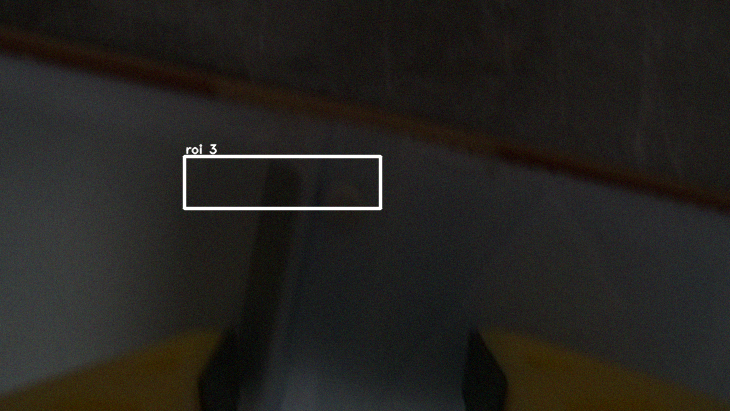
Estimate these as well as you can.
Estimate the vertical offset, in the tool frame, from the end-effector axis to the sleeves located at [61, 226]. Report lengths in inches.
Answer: 0.6 up
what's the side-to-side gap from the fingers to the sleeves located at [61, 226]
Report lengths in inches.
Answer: 1.9 left
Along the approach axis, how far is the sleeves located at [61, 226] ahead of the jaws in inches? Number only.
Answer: 0.5
